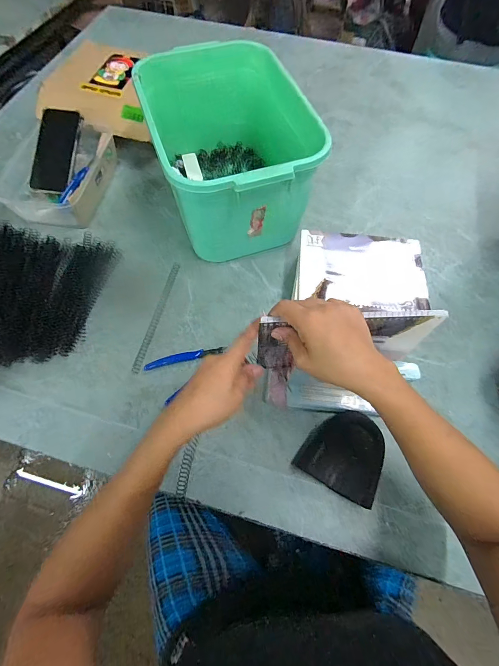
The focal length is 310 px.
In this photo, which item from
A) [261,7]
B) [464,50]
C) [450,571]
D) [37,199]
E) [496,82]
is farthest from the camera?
[261,7]

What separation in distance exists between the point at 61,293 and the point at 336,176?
61.5 centimetres

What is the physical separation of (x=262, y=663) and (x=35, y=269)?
697 millimetres

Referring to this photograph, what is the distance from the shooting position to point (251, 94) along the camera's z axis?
0.607 m

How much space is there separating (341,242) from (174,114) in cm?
42.0

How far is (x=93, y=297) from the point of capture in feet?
1.761

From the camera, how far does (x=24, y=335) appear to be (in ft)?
1.610

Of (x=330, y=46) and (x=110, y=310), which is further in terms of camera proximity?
(x=330, y=46)

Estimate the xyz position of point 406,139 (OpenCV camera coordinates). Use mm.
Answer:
(385, -473, 767)

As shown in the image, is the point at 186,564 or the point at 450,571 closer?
the point at 450,571

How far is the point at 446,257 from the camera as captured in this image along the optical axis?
59.2cm

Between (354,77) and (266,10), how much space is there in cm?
134.6

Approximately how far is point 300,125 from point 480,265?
1.366ft

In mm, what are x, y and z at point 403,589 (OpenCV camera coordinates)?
(244, 406, 496)

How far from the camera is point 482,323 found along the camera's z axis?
541 mm

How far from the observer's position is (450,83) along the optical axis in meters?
0.876

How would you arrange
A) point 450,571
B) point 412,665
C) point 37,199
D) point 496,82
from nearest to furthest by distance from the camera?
point 450,571 < point 412,665 < point 37,199 < point 496,82

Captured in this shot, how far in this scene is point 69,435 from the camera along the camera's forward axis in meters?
0.445

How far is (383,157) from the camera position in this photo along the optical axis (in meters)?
0.744

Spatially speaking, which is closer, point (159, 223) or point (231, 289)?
point (231, 289)

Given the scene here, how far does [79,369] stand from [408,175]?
781 millimetres

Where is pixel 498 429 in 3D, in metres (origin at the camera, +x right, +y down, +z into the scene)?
(0.367, 0.143, 0.461)

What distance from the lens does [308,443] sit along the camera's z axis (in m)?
0.447
